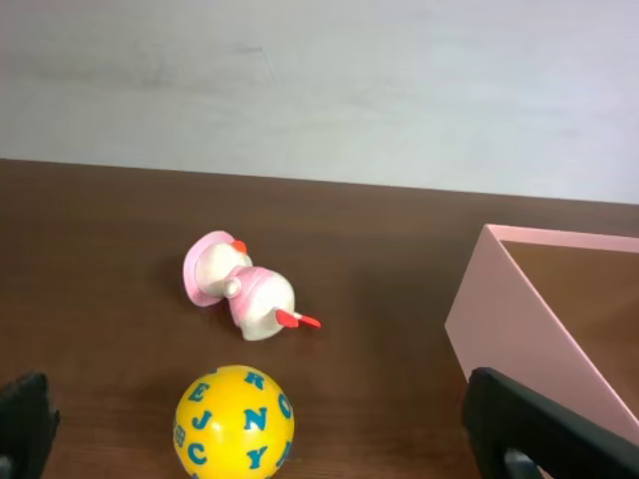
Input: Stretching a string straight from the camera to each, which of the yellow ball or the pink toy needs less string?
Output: The yellow ball.
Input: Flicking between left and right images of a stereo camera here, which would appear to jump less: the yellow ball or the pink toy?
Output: The pink toy.
